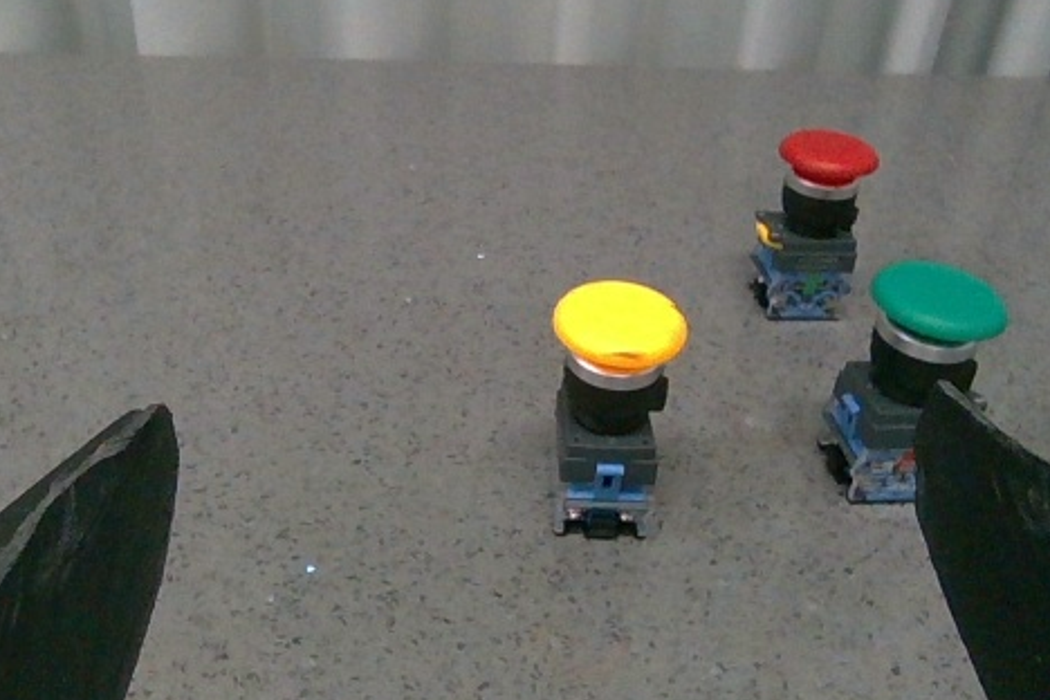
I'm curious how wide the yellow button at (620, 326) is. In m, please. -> ~0.038 m
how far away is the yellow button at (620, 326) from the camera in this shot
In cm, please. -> ~25.6 cm
